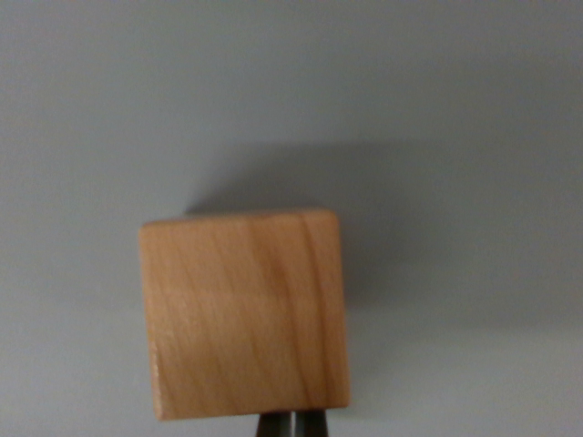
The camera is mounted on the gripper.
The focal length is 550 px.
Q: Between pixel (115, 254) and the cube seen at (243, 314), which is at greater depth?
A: pixel (115, 254)
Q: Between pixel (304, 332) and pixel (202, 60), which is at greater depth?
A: pixel (202, 60)
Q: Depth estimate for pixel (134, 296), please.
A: approx. 0.164 m
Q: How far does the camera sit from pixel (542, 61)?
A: approx. 0.159 m
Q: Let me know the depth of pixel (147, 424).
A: approx. 0.168 m
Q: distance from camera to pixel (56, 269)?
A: approx. 0.163 m
